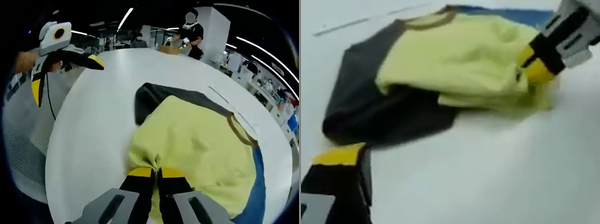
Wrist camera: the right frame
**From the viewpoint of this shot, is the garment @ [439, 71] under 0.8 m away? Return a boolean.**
True

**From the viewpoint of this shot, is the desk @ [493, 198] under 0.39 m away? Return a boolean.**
True

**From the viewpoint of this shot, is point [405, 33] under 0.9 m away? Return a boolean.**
True

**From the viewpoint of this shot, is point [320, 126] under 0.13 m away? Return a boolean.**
False

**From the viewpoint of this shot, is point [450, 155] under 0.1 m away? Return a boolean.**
False

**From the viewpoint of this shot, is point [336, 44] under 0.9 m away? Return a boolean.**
True

